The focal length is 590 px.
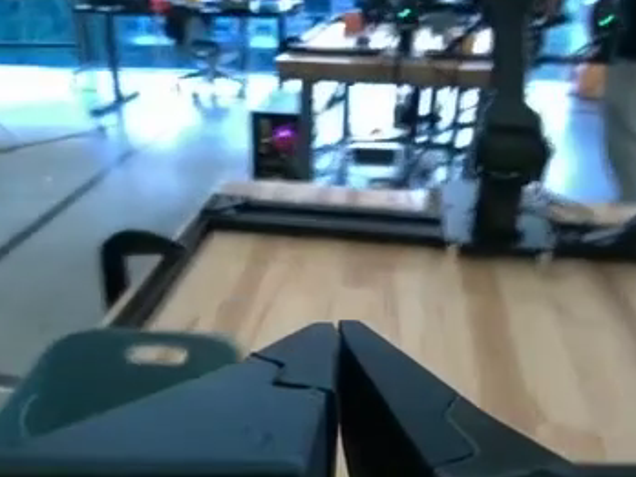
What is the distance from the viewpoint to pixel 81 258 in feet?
7.920

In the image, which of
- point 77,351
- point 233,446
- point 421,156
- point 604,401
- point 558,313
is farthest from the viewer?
point 421,156

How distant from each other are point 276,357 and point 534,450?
0.124 ft

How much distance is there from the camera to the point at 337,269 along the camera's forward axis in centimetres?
69.7

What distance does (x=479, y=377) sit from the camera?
1.735 ft

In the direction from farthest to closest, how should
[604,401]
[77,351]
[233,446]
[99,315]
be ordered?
[99,315] → [604,401] → [77,351] → [233,446]

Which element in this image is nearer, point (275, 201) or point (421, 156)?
point (275, 201)

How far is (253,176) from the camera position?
9.441 ft

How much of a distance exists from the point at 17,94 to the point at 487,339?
194.19 inches

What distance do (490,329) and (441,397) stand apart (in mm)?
549

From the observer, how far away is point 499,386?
0.520 meters

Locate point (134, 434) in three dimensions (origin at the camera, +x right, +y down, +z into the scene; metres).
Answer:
(-0.018, 0.019, 0.055)

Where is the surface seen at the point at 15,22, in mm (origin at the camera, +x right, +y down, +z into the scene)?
(-2458, -1750, 4645)

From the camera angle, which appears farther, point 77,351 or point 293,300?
point 293,300

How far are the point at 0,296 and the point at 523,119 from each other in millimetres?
2053

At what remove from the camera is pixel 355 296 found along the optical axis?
0.643m

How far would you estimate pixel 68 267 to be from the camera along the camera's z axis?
2.346 meters

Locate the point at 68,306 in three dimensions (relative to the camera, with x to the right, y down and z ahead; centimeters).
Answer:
(-91.0, 24.7, 209.3)

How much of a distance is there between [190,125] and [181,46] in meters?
0.808

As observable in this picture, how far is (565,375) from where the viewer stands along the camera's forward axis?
53.6cm

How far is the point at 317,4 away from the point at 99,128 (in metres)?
1.848

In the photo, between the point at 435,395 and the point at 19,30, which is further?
the point at 19,30

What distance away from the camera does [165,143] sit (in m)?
3.830
